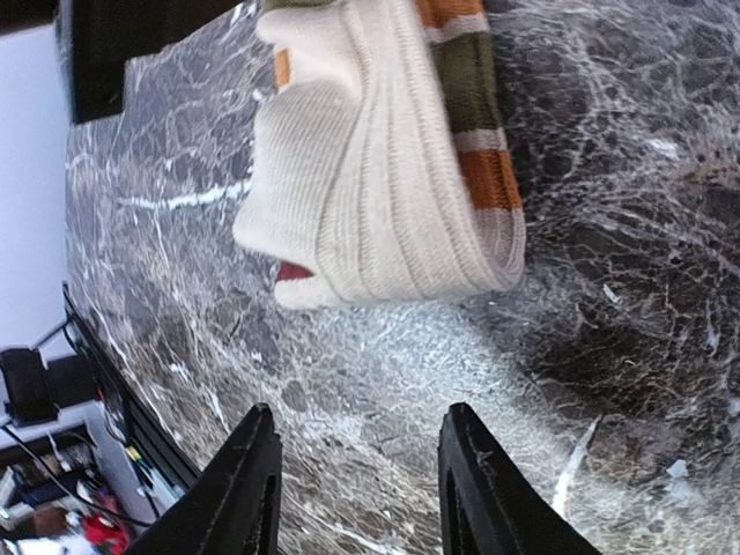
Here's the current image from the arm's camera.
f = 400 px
How far away from the viewer does the point at (568, 241) sit? Measure in millimeters. Leave out the unit. Answer: 95
Give the depth of the point at (202, 452) relative to the camera. Measure in millimeters. Leave out the unit. Answer: 252
Which one is farther, camera-wise: the point at (399, 312) or the point at (561, 251)? Answer: point at (399, 312)
Looking at this photo, is the point at (370, 281) farther from the camera than the point at (38, 353)? Write 1 for yes and 0 for no. Answer: 0
Compute the depth of the point at (88, 422) in camera coordinates. Measure in millimeters. Leave out the unit. Answer: 564
